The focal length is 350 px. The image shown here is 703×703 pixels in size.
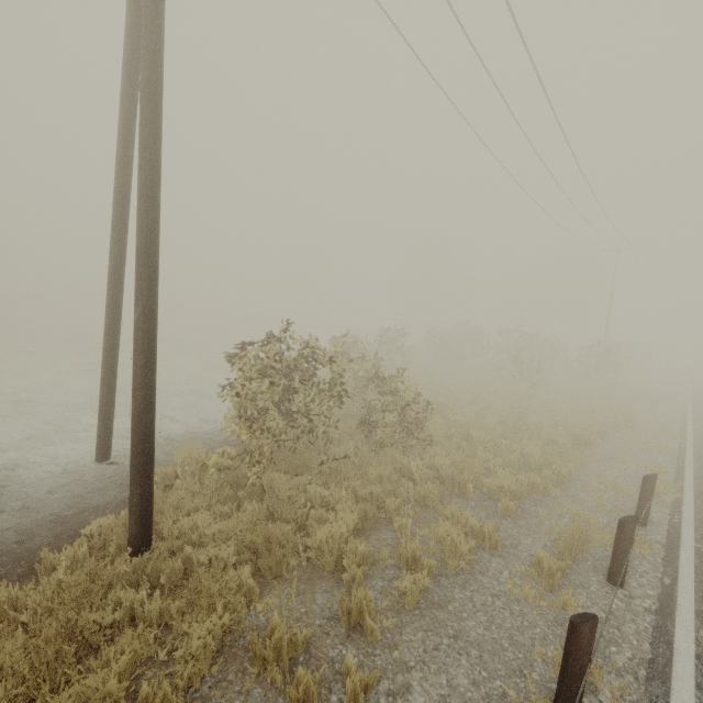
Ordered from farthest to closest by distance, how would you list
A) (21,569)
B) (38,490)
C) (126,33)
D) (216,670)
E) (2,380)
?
(2,380) > (38,490) > (126,33) > (21,569) > (216,670)

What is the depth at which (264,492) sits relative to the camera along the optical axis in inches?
258

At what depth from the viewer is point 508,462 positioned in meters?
8.75

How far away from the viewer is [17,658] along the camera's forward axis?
2973 millimetres

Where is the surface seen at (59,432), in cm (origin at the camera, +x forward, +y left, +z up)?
(898, 745, -206)

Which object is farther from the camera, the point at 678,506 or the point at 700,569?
the point at 678,506

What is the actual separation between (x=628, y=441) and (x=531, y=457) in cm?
545

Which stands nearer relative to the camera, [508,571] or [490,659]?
[490,659]

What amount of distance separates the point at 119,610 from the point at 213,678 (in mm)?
1381

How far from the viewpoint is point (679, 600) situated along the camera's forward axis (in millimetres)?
4633

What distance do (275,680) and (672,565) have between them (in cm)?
606

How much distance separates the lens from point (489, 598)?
454cm

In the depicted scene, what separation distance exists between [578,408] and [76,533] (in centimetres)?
1767

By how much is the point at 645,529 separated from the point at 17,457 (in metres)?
12.6

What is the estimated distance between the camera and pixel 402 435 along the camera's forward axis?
10.2m

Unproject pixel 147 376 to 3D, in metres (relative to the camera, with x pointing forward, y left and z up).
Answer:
(4.46, 2.59, -0.31)

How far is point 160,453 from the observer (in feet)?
26.9

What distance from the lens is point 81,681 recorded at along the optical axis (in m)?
2.51

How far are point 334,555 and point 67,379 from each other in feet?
49.1

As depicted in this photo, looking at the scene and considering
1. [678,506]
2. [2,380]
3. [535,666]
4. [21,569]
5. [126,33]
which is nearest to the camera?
[535,666]

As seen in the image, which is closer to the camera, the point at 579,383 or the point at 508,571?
the point at 508,571

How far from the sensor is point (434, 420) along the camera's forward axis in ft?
34.5
